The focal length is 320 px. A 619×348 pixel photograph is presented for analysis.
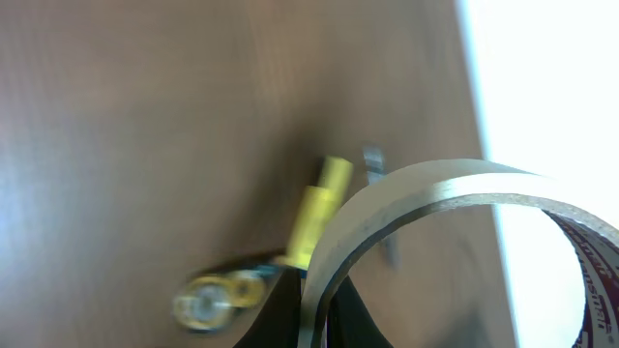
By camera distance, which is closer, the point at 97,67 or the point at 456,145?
the point at 97,67

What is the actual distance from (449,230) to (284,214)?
24.7cm

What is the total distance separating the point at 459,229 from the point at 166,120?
384 millimetres

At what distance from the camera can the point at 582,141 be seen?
15.47 inches

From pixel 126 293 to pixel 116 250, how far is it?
1.22 inches

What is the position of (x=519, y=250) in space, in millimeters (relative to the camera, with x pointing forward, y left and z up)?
(477, -319, -117)

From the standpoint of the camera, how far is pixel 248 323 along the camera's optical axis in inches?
10.43

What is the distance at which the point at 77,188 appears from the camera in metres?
0.205

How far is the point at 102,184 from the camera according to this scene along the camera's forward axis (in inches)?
8.34

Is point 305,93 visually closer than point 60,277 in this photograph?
No

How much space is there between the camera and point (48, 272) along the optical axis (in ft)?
0.643

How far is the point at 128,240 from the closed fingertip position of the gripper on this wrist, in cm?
17.9

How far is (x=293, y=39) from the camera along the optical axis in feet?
0.961

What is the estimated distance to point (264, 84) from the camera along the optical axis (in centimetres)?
27.7

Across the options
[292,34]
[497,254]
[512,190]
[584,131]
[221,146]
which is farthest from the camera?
[497,254]

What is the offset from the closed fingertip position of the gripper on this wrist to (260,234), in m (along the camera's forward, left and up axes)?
(0.177, 0.043, -0.018)

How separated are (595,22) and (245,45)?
1.331 ft

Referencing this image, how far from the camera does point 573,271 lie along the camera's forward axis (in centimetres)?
43.2

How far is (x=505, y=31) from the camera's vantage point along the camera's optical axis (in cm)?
42.6

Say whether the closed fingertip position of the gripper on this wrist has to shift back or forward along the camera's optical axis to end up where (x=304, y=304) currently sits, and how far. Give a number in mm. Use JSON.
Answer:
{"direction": "back", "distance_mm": 20}

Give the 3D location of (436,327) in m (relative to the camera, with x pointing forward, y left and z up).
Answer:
(0.399, -0.160, -0.195)

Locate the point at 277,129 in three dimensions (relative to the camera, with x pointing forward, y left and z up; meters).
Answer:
(0.283, 0.031, 0.041)

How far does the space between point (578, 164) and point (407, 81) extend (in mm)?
251

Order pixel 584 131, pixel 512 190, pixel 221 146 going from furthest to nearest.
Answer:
pixel 584 131 → pixel 221 146 → pixel 512 190

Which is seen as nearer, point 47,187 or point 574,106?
point 47,187

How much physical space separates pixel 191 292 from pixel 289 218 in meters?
0.100

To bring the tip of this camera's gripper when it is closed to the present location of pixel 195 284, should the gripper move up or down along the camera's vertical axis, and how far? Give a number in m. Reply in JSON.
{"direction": "down", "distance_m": 0.052}
